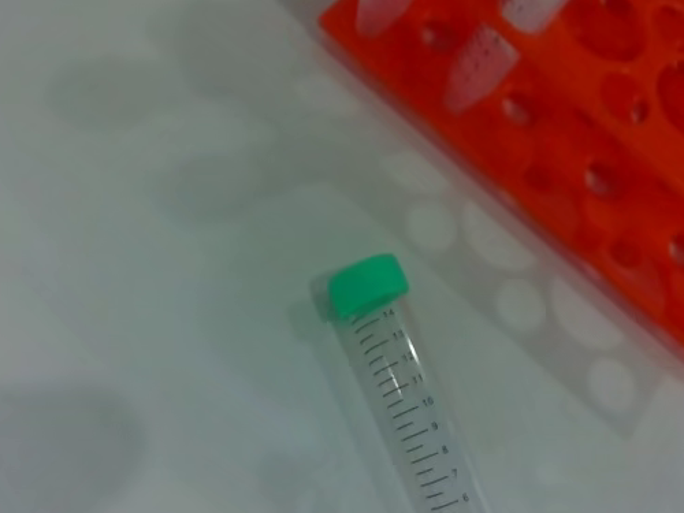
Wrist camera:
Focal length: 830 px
The point at (43, 230) is how far from the camera?
About 21.5 centimetres.
How much distance separates the camera from the rack seen at (672, 108)?
Maybe 24.0 centimetres.
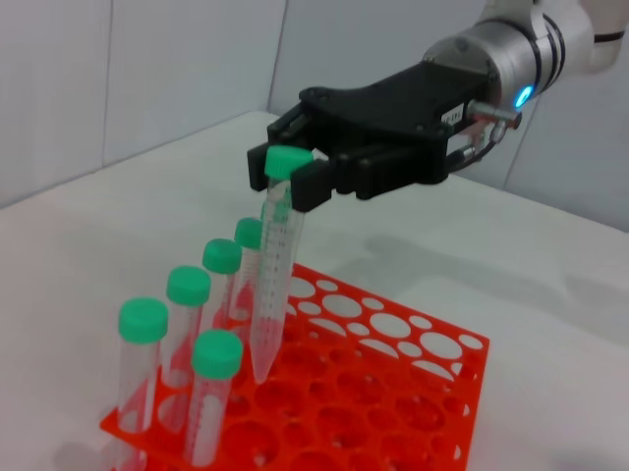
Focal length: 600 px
The point at (407, 377) is how far from the camera?
About 38.0 centimetres.
How much distance separates the camera from the point at (437, 253)?
Maybe 64.9 centimetres.
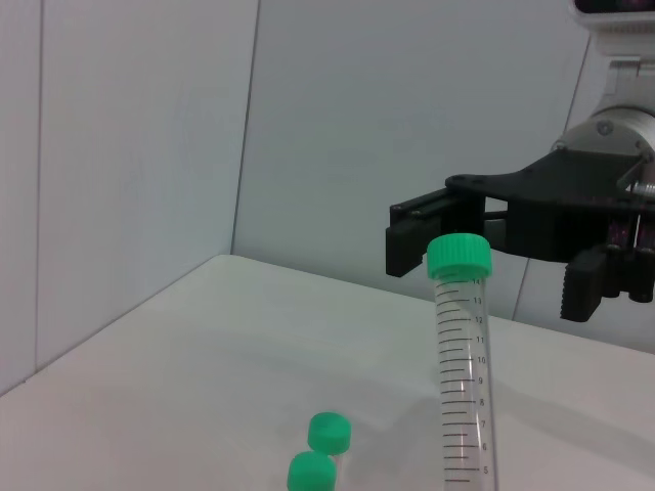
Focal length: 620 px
The point at (227, 327) is how far from the camera?
About 63.9 centimetres.
How much distance separates the camera from the point at (48, 103)?
Maybe 43.9 centimetres.
